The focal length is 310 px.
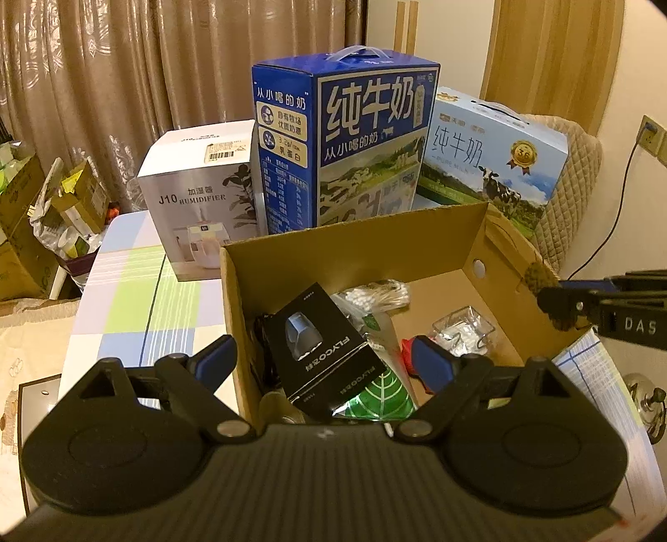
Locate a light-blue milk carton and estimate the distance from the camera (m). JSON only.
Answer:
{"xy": [491, 163], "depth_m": 0.454}

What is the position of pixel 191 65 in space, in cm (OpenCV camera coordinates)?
(-55.2, -82.6, 100.9)

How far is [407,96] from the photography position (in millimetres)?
314

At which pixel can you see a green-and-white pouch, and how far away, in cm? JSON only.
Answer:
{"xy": [383, 392], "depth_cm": 25.8}

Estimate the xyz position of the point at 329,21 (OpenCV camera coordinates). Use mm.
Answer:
(16, -951, 942)

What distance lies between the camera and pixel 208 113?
3.859 feet

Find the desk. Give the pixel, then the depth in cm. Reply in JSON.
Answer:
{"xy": [124, 292], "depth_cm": 40.0}

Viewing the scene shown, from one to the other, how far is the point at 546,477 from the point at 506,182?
1.736 ft

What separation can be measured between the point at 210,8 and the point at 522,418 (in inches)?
54.44

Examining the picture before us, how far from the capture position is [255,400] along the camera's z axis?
0.229 m

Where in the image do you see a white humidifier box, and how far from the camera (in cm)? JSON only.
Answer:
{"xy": [196, 199], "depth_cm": 32.9}

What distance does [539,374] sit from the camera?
7.3 cm

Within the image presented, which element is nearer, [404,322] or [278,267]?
[278,267]

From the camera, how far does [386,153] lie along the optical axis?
1.140 ft

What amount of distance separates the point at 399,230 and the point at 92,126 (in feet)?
4.899

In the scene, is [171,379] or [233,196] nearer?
[171,379]

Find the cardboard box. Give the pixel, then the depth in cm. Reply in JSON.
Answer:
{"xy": [354, 245], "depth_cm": 34.0}

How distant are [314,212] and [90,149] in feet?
4.776

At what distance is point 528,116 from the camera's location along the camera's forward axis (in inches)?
20.26

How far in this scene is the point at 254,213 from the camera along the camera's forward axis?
1.173 feet

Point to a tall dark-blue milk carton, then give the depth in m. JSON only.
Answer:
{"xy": [346, 137], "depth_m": 0.285}

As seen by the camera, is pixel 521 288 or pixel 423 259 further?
pixel 423 259

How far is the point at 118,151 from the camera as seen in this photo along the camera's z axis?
45.90 inches
